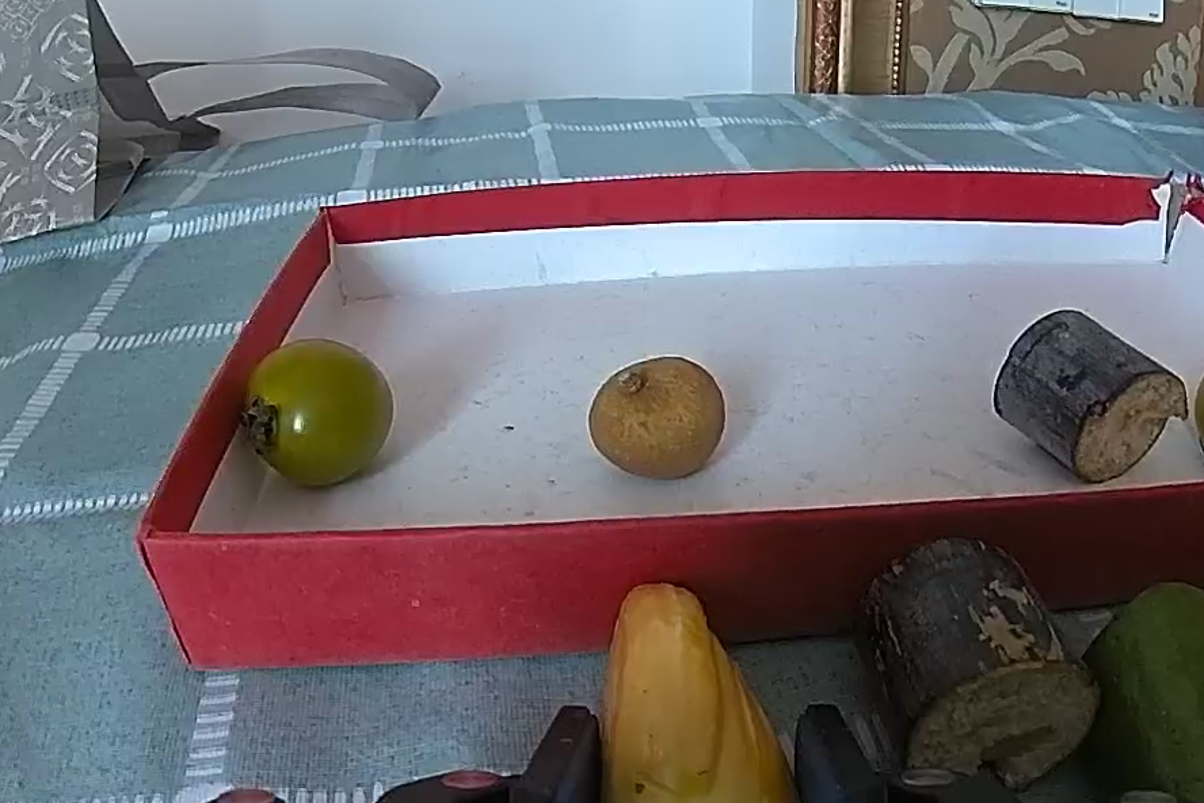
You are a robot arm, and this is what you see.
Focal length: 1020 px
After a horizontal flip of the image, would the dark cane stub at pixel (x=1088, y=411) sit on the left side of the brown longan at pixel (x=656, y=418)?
yes

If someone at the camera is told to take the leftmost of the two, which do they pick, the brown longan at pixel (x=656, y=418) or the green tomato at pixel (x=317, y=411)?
the green tomato

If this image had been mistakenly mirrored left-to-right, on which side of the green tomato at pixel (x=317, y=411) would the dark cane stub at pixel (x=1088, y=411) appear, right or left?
left

